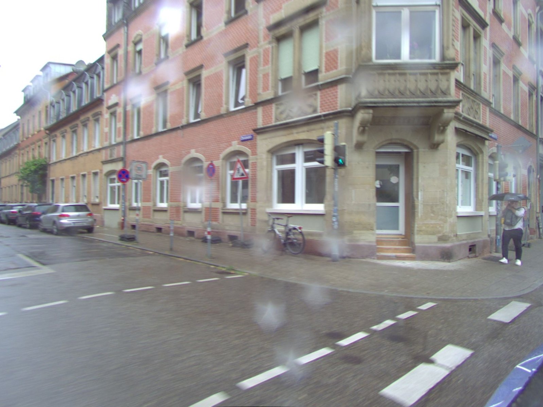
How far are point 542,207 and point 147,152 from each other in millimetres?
20267

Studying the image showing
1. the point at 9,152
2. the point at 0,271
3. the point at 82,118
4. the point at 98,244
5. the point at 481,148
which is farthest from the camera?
the point at 9,152

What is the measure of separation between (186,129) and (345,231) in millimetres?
8623

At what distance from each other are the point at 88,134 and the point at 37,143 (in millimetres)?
14056

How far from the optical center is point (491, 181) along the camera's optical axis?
13.1 metres

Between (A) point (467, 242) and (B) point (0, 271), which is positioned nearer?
(B) point (0, 271)

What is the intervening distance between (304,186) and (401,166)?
2771 millimetres

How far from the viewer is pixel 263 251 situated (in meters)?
10.3

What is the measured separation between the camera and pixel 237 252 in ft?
33.8

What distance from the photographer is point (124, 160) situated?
59.6 ft

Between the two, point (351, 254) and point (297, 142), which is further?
point (297, 142)

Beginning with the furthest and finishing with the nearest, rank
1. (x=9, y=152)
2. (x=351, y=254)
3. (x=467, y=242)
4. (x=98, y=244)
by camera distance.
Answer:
(x=9, y=152)
(x=98, y=244)
(x=467, y=242)
(x=351, y=254)

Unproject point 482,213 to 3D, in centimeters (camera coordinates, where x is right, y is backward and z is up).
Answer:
(655, -1077, -31)

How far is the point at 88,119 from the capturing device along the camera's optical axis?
21.8 m

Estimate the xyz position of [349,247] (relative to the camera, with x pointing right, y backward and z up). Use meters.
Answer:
(2.05, -8.97, -1.12)

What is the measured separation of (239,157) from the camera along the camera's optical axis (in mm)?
11340

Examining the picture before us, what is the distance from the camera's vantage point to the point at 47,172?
28.7 m

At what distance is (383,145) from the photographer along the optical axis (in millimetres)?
9226

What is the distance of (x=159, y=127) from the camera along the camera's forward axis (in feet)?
53.2

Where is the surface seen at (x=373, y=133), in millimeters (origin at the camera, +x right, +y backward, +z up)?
(2694, -9027, 1799)

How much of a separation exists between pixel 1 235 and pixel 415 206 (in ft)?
54.5

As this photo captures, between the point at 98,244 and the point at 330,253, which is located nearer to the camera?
the point at 330,253

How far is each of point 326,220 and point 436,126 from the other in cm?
362
